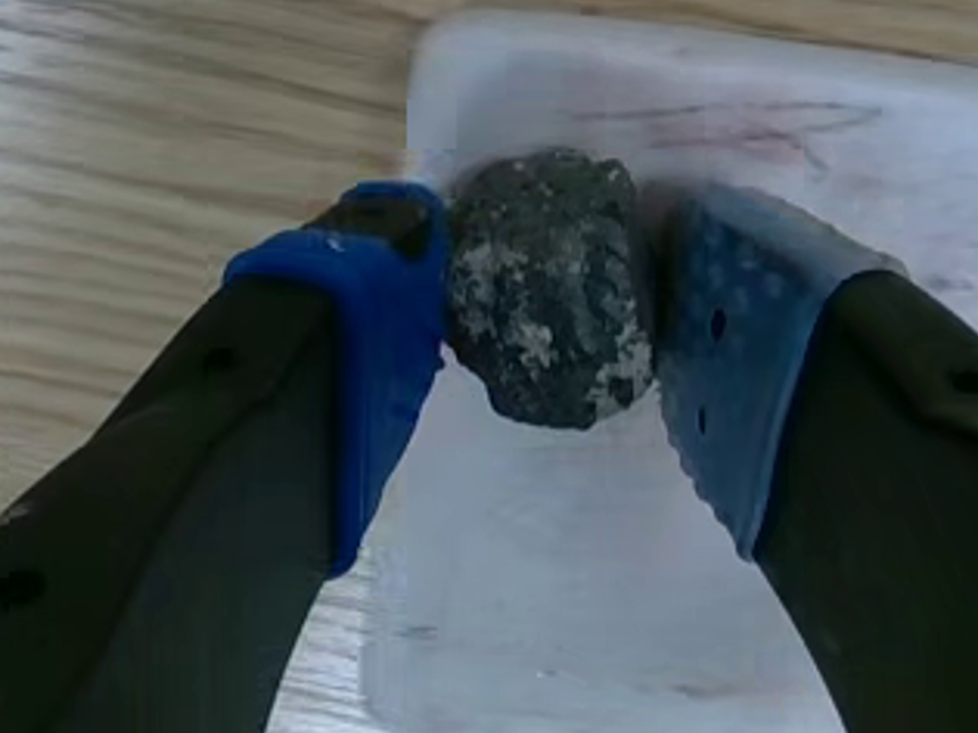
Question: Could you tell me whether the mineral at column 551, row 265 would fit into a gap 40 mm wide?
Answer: Yes.

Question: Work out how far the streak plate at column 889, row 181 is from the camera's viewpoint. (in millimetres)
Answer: About 119 mm.

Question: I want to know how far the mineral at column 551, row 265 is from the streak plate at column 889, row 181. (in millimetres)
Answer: About 34 mm.

